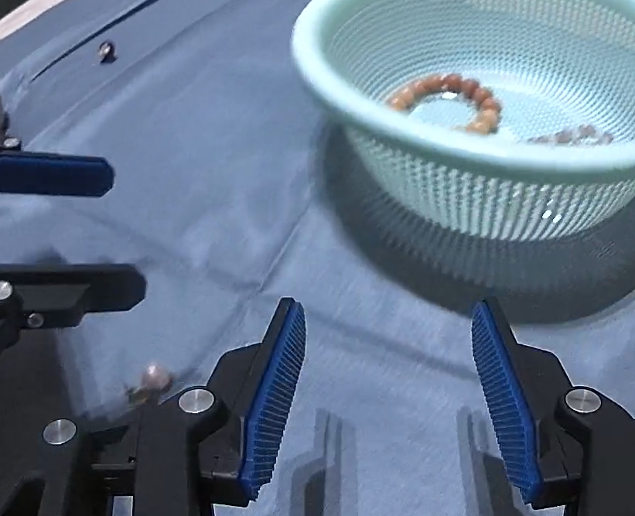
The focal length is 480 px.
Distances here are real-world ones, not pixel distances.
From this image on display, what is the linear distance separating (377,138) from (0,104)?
368 millimetres

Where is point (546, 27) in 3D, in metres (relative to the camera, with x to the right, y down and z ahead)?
(0.140, -0.141, 0.242)

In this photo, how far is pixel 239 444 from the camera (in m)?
0.076

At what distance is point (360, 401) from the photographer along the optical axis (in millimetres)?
168

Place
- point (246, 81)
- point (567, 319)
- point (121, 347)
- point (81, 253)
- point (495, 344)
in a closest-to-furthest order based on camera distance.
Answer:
point (495, 344)
point (567, 319)
point (121, 347)
point (81, 253)
point (246, 81)

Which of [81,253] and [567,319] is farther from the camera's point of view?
[81,253]

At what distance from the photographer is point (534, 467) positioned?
65mm

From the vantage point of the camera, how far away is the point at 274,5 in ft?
1.230

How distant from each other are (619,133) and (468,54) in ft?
0.368

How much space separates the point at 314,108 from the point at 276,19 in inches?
5.35

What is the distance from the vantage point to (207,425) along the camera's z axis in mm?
78

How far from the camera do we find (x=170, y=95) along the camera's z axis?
308 millimetres

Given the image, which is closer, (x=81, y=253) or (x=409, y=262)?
(x=409, y=262)

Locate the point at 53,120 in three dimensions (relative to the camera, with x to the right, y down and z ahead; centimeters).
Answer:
(-21.4, -10.0, 32.3)

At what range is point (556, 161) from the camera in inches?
4.87

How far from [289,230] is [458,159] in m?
0.106

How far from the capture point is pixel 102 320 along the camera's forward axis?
205mm

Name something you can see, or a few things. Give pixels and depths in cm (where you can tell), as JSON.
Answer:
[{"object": "pearl", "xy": [153, 375], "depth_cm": 18.5}, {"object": "paler bead strand", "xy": [569, 140]}]
